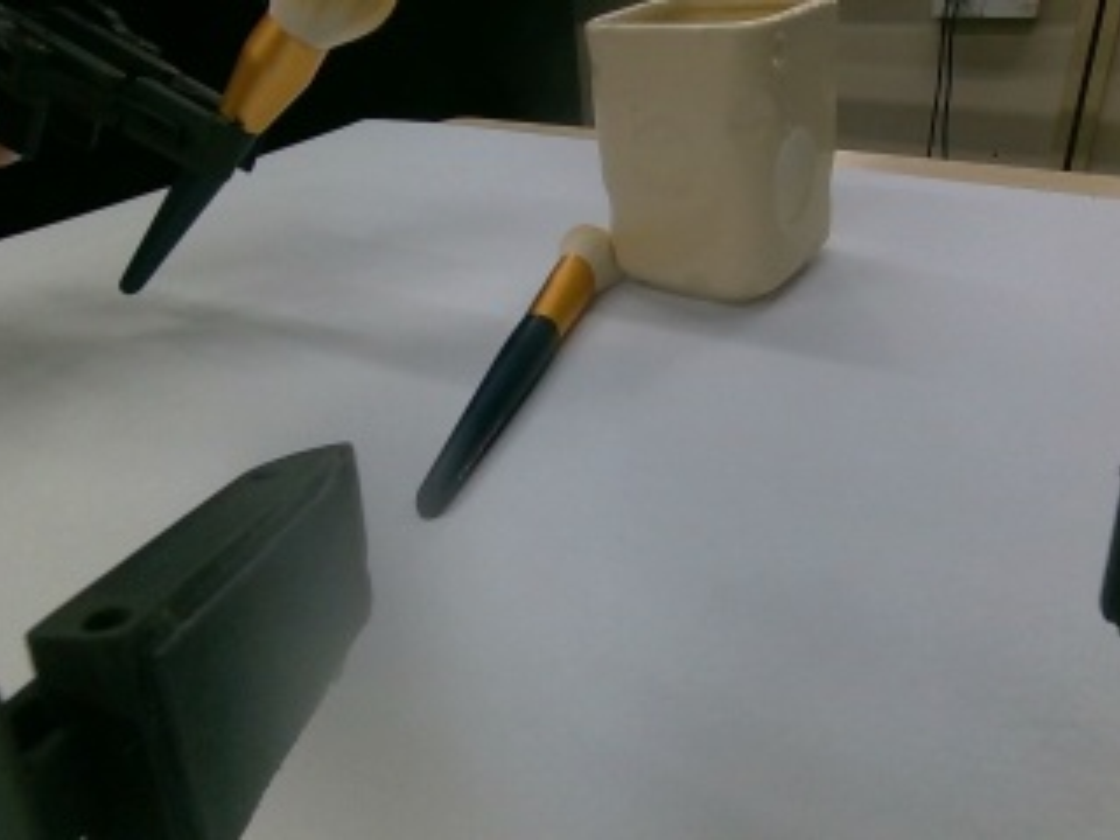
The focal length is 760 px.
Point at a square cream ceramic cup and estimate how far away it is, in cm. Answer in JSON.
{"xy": [712, 68], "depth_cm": 26.4}
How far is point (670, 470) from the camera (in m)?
0.237
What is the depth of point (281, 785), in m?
0.163
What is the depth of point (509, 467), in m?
0.246
